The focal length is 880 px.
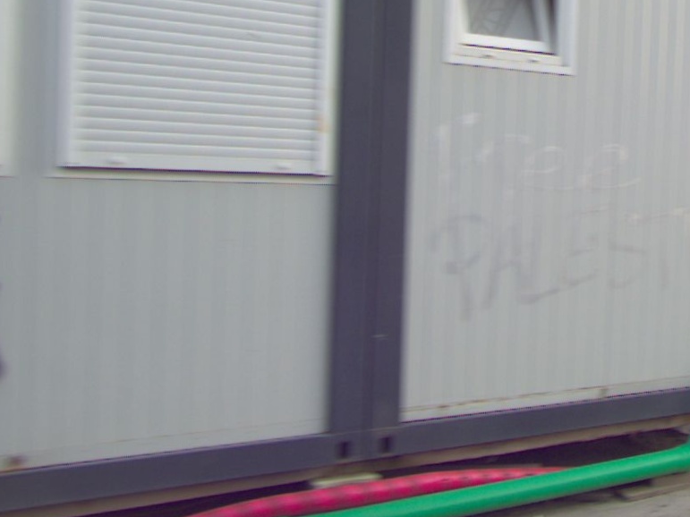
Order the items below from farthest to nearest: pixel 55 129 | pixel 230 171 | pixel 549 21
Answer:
pixel 549 21
pixel 230 171
pixel 55 129

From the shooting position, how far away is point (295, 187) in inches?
140

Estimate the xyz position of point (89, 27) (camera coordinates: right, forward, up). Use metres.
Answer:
(-0.85, 3.24, 0.77)

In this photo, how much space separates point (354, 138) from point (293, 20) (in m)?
0.49

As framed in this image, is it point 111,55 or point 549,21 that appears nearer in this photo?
point 111,55

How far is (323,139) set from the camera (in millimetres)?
3546

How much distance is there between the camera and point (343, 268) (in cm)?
359

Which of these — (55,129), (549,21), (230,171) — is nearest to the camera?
(55,129)

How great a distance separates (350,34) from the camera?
139 inches

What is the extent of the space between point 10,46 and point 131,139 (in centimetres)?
46

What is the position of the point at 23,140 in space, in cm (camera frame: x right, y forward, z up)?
(-105, 325, 39)

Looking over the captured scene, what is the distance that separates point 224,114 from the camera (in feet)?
11.3

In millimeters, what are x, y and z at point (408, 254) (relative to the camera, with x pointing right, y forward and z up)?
(274, 3744, 17)

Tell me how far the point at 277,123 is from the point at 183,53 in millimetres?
414

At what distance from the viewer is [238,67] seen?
11.2 ft

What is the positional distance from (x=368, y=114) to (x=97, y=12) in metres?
1.03

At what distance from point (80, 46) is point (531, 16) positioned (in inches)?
75.1

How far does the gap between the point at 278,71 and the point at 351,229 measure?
65 cm

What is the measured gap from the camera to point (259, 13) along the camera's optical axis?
3434 millimetres

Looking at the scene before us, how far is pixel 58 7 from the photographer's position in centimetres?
320

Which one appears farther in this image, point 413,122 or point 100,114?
point 413,122

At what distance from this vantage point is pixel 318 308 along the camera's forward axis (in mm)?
3666

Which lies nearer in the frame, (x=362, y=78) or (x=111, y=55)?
(x=111, y=55)
